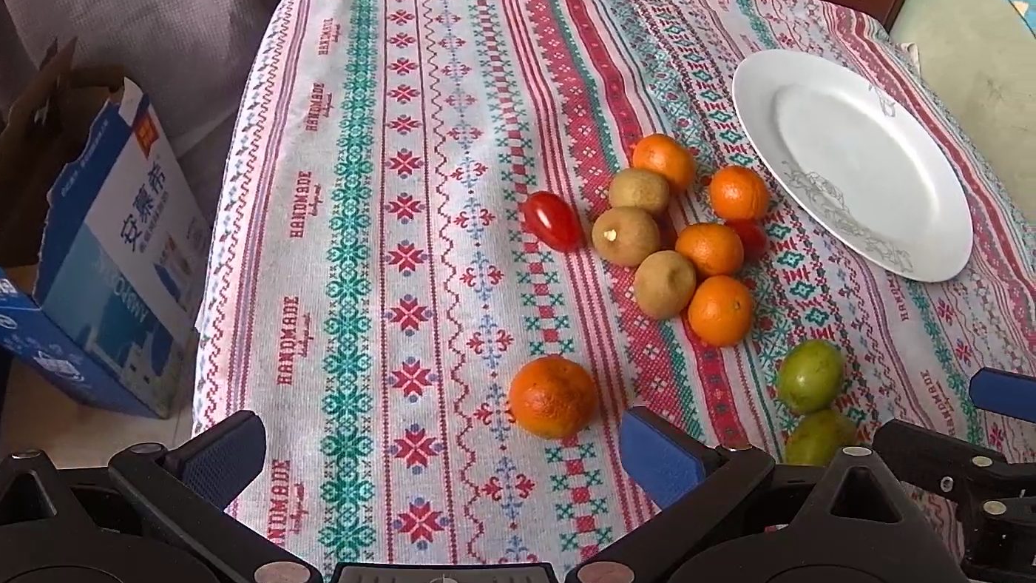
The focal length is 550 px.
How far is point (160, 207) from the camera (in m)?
0.495
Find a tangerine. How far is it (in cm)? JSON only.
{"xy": [656, 152], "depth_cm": 25.1}
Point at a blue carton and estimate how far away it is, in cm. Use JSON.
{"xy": [72, 246], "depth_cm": 36.1}
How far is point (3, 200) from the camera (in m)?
0.357
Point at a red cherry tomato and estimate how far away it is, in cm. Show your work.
Position in the image: (549, 216)
Edges: (526, 200), (583, 244)
Size in pixels = √((583 - 526)² + (244 - 200)²) = 72 px
Actual size ≈ 3.2 cm
Distance = focal length · actual size / size in pixels = 550 · 3.2 / 72 = 24.4 cm
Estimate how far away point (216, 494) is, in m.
0.104
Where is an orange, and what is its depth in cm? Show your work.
Position in the image: (553, 393)
Edges: (513, 378), (592, 417)
Size in pixels = √((592 - 513)² + (417 - 378)²) = 88 px
Actual size ≈ 3.1 cm
Distance = focal length · actual size / size in pixels = 550 · 3.1 / 88 = 19.4 cm
